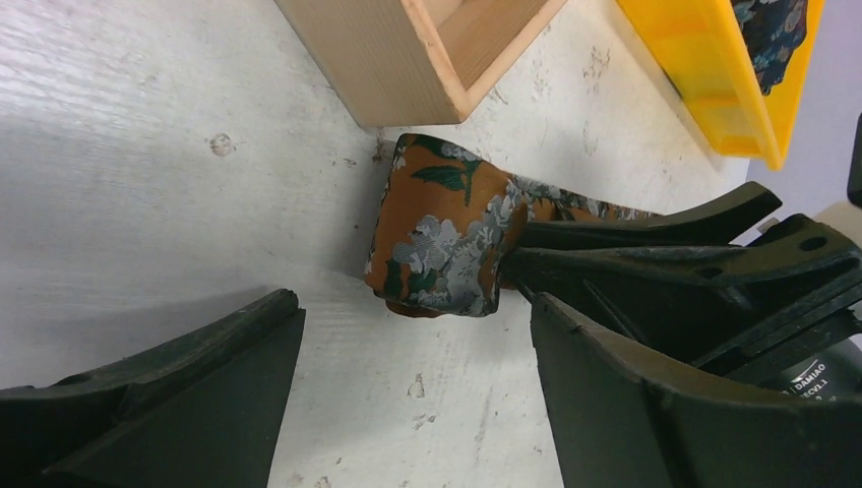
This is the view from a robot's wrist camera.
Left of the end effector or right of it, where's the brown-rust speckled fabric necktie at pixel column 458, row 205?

Should be right.

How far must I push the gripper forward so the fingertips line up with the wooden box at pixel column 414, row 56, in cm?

Roughly 3.6 centimeters.

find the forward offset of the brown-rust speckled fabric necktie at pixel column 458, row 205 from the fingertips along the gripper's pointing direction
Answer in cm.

The brown-rust speckled fabric necktie at pixel column 458, row 205 is 3.0 centimeters ahead.

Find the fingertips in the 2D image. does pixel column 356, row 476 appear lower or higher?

Pixel column 356, row 476 is lower in the 2D image.

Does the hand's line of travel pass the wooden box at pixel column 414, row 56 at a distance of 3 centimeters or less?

No

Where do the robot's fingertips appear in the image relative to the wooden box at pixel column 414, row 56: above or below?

In the image, the robot's fingertips are below the wooden box at pixel column 414, row 56.

